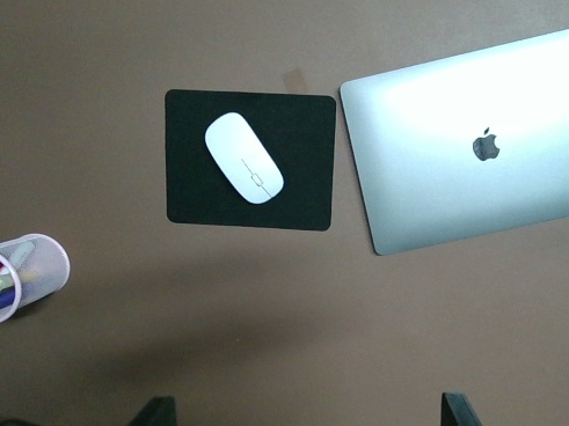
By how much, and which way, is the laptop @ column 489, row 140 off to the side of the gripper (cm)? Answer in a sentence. Taken left-right from the claw, the laptop @ column 489, row 140 is located 18.5 cm to the right.
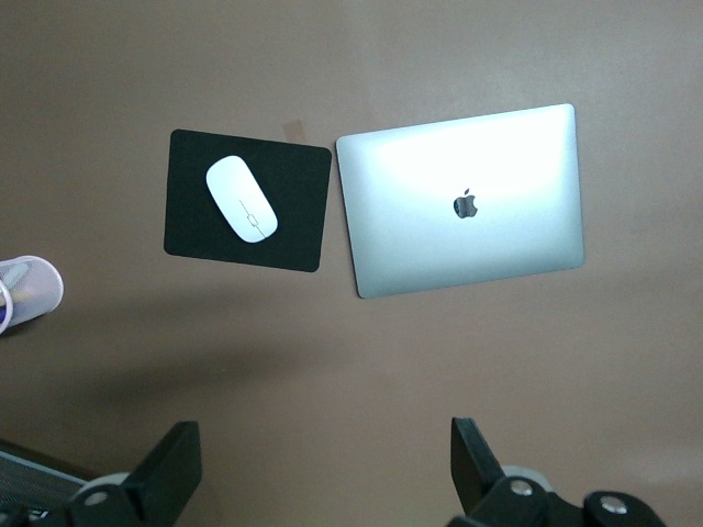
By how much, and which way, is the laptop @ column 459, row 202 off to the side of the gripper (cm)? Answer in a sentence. Taken left-right from the claw, the laptop @ column 459, row 202 is located 14.4 cm to the right.
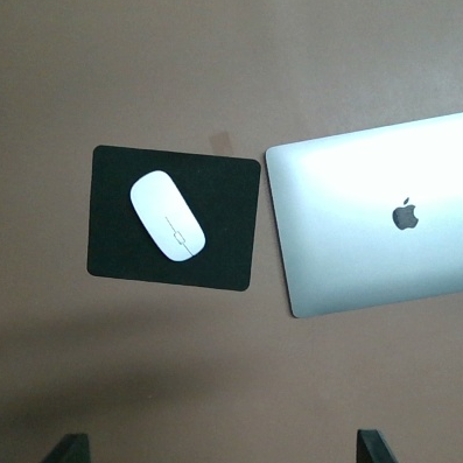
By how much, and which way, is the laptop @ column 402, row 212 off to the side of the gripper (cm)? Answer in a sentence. Taken left-right from the claw, the laptop @ column 402, row 212 is located 18.8 cm to the right.
